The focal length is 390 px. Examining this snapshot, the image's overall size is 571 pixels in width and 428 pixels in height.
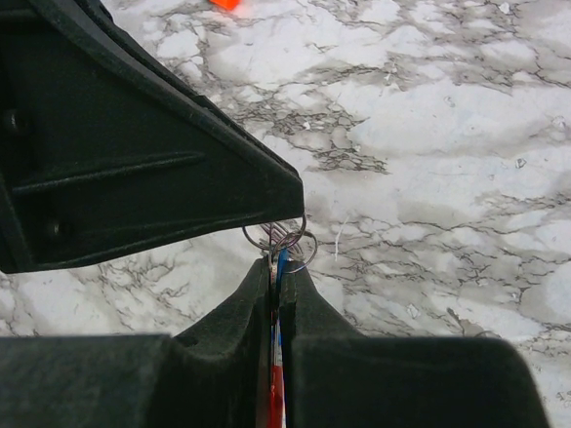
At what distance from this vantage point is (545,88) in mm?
307

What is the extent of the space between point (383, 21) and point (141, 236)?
0.353m

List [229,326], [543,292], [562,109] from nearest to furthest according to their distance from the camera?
[229,326]
[543,292]
[562,109]

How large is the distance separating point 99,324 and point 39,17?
0.349 metres

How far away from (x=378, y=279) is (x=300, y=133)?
15.5 centimetres

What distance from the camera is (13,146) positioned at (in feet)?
0.319

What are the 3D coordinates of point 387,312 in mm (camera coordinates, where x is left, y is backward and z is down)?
(-79, -296, 77)

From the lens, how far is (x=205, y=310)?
345 mm

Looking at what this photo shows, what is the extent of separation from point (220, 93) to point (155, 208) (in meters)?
0.323

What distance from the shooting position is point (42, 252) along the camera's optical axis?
0.105 meters

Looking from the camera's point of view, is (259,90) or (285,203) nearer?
(285,203)

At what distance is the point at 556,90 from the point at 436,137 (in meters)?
0.100

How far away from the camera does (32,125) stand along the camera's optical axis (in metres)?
0.101

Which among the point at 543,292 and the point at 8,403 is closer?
the point at 8,403

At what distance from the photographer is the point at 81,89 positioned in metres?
0.100

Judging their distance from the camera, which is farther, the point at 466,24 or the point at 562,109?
the point at 466,24

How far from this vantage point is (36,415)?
31 millimetres

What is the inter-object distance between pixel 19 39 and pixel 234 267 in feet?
0.887

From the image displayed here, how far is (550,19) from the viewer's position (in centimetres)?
32.2

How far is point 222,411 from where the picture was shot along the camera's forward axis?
0.172 ft

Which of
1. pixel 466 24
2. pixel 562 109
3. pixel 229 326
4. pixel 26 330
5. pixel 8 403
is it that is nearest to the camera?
pixel 8 403

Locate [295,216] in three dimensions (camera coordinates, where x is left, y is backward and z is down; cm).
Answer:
(-0.3, -12.7, 0.1)

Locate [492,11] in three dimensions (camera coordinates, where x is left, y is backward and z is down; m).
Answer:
(-0.187, -0.342, -0.184)
